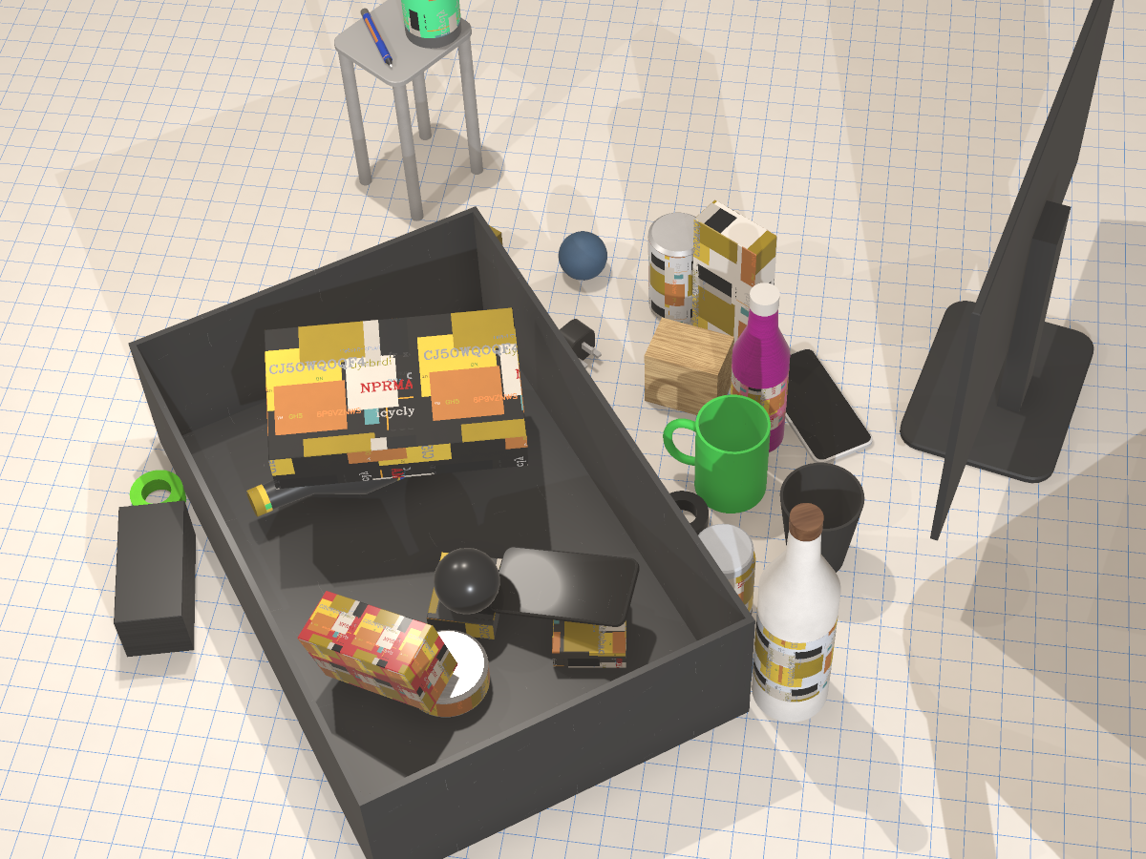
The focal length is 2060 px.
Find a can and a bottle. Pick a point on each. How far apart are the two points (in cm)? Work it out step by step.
Can: pixel (671, 266), depth ≈ 226.1 cm
Bottle: pixel (763, 360), depth ≈ 210.8 cm
Offset across the image ≈ 13.8 cm
Depth offset = 226.1 - 210.8 = 15.3 cm
Total distance = √(offset across the image² + depth offset²) = √(13.8² + 15.3²) = 20.6 cm
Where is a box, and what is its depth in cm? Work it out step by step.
Position in the image: (155, 578)
Opposite edges: (153, 654), (156, 503)
Apparent span = √((156 - 153)² + (654 - 503)²) = 151 px
Physical span ≈ 15.7 cm
Depth = focal length · physical span / apparent span = 2060 · 15.7 / 151 = 214.2 cm
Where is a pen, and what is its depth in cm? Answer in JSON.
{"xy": [376, 36], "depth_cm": 230.4}
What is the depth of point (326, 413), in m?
2.080
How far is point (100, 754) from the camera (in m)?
2.034
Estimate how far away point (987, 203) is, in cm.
243.9
